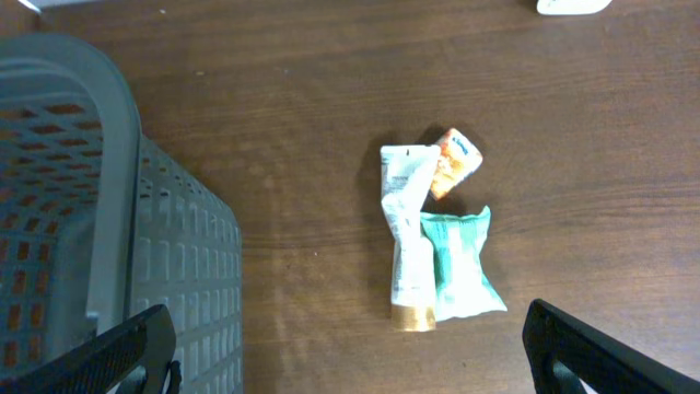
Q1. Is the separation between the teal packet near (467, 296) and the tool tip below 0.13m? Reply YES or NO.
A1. NO.

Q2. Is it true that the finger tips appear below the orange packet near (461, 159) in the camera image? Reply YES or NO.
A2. YES.

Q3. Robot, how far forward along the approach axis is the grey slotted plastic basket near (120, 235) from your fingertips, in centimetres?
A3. 7cm.

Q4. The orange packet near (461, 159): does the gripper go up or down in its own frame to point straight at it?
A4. Down.

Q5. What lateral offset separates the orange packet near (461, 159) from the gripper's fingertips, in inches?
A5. 5in to the right.

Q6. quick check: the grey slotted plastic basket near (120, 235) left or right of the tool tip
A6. Left.

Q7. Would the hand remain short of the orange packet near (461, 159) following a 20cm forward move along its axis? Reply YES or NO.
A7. YES.

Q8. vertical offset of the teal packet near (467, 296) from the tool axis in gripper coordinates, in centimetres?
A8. 19cm down.

